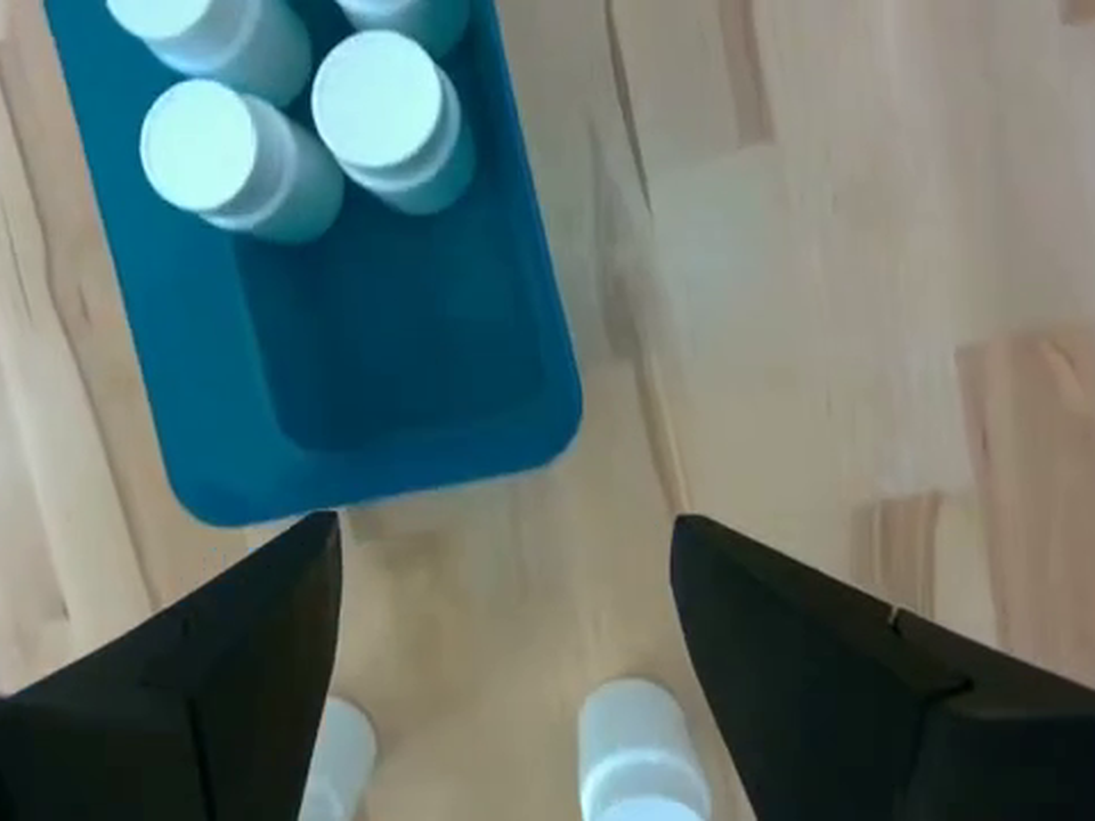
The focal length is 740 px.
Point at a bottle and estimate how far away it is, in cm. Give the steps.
Pixel: (236, 163)
Opposite edges: (212, 224), (270, 107)
Size in pixels = sqrt((270 - 212)^2 + (224 - 107)^2) = 131 px
Actual size: about 3.7 cm
Depth = focal length * actual size / size in pixels = 740 * 3.7 / 131 = 20.9 cm
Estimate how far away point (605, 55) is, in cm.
25.2
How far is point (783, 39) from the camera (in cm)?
24.3
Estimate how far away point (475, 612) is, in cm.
28.4
